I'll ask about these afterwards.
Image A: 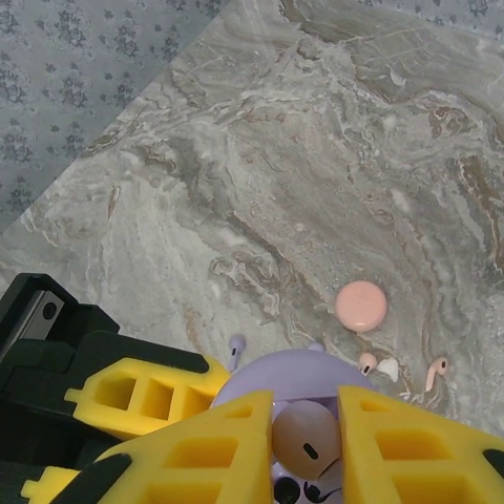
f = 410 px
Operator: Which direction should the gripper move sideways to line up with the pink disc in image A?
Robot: right
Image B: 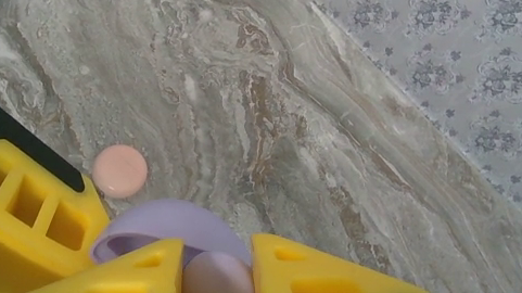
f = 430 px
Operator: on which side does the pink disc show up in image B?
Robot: left
